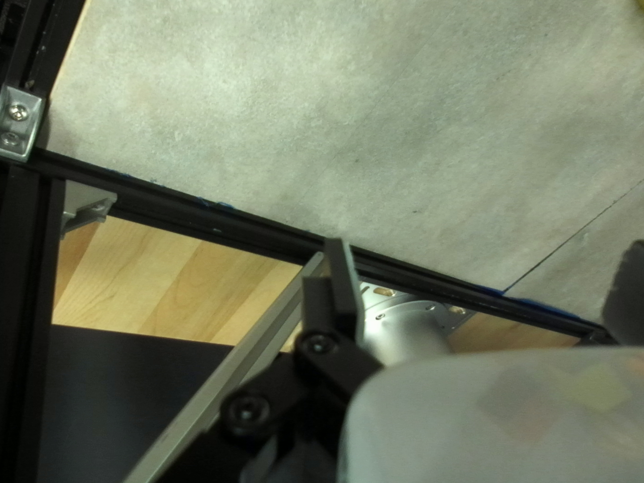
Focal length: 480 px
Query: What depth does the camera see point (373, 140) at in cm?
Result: 32.2 cm.
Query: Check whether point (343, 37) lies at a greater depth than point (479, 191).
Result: No.
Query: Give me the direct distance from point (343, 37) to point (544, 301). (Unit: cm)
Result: 45.9 cm.
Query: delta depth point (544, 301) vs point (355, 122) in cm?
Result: 28.9 cm.
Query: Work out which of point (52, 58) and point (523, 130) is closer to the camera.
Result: Point (52, 58).
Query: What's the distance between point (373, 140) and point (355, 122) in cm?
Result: 2.1 cm.
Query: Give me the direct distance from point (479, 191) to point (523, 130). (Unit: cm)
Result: 5.8 cm.
